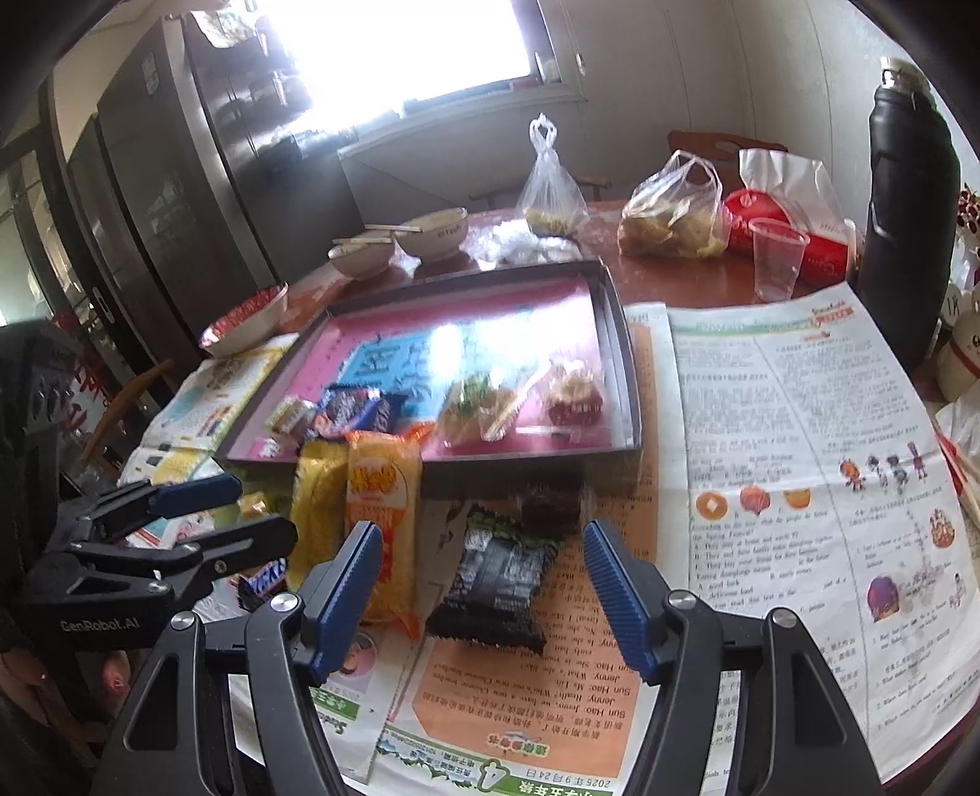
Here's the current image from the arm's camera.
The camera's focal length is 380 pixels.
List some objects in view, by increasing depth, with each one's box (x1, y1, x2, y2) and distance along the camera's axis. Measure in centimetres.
1. newspaper: [233, 305, 689, 796], 12.0 cm
2. black snack packet: [426, 506, 559, 655], 15.1 cm
3. yellow snack packet: [345, 431, 422, 639], 16.5 cm
4. black snack packet: [518, 479, 582, 541], 16.8 cm
5. yellow snack packet: [286, 440, 349, 591], 17.4 cm
6. clear plastic cup: [748, 219, 810, 302], 24.4 cm
7. blue snack packet: [306, 385, 408, 440], 24.6 cm
8. pink shallow box: [216, 261, 642, 498], 29.9 cm
9. clear plastic bag: [617, 150, 731, 258], 35.0 cm
10. newspaper: [141, 334, 297, 452], 39.6 cm
11. white bowl: [198, 284, 288, 358], 43.5 cm
12. clear plastic bag: [517, 114, 588, 238], 45.9 cm
13. white bowl: [395, 208, 469, 262], 46.9 cm
14. white bowl: [328, 239, 394, 280], 50.4 cm

